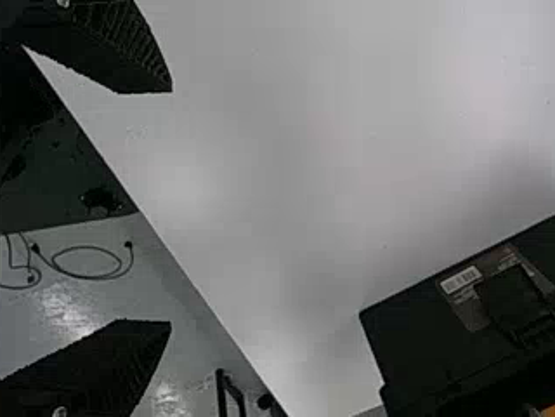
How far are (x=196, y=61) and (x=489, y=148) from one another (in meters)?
0.293

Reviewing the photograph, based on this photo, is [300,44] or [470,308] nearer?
[300,44]

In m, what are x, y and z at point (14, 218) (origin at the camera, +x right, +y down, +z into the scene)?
(-0.480, 0.018, 0.737)

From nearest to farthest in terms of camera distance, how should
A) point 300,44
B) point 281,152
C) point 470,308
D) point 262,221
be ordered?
point 300,44 → point 281,152 → point 262,221 → point 470,308

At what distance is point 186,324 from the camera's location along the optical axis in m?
1.616

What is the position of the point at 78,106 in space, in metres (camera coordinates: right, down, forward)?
(-0.136, -0.070, 0.271)

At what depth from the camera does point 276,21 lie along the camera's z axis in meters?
0.259

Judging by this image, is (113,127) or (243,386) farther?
(243,386)

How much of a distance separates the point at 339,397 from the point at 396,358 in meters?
0.264

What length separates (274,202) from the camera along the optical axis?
0.355 m

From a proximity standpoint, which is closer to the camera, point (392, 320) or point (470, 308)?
point (470, 308)

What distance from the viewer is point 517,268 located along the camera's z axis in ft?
1.337

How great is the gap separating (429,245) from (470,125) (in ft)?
0.516

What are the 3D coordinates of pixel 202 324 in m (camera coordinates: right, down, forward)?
(-0.316, 0.491, 1.636)

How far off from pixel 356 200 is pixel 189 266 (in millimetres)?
179

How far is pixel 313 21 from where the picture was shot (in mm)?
263

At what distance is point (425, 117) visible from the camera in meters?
0.329

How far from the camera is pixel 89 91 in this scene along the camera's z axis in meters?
0.266

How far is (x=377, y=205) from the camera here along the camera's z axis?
383 mm

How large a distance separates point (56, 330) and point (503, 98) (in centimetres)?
163.7

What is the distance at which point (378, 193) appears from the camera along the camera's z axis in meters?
0.373

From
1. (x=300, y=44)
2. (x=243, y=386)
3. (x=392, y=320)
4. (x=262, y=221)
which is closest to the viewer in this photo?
(x=300, y=44)

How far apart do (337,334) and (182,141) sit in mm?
348
